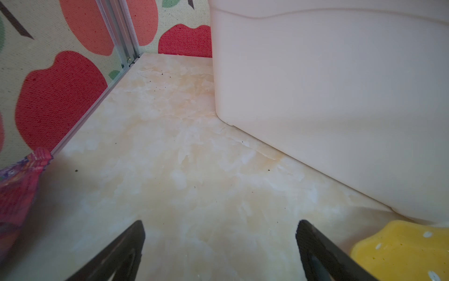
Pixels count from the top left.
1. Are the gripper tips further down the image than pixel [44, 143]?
Yes
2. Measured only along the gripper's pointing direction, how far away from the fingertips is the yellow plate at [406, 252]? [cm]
1.7 cm
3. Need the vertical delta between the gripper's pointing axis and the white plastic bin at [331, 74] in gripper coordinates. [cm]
7.4 cm up
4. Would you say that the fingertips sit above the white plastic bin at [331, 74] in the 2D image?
No
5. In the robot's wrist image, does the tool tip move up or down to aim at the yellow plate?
Down
